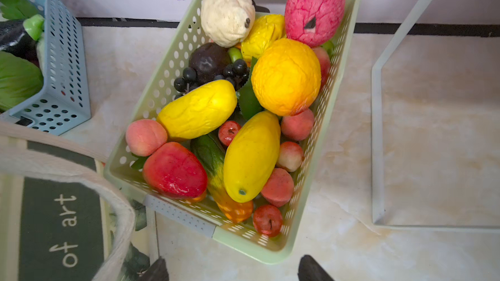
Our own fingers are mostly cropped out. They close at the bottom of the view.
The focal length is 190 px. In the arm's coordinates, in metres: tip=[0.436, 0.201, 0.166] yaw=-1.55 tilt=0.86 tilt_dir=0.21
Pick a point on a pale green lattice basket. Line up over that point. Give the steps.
Pale green lattice basket: at (251, 247)
Spot straight below the gripper: (248, 255)
Error right in the image ≈ 0.003 m
Error up in the image ≈ 0.007 m
Image right, in the arm's axes = (cos(yaw), sin(yaw)) = (cos(-1.55), sin(-1.55)) = (0.021, -1.000)
Image up, in the arm's axes = (-sin(yaw), cos(yaw)) = (1.000, 0.021)
Move = error right × image right + error up × image up = 0.003 × (0.021, -1.000) + 0.007 × (1.000, 0.021) = (0.007, -0.003) m
New position = tip + move = (0.436, 0.201) + (0.007, -0.003) = (0.443, 0.198) m
Distance to move = √(0.007² + (-0.003)²) = 0.008 m
Lined up already (within 0.02 m)? 0.008 < 0.02, so yes
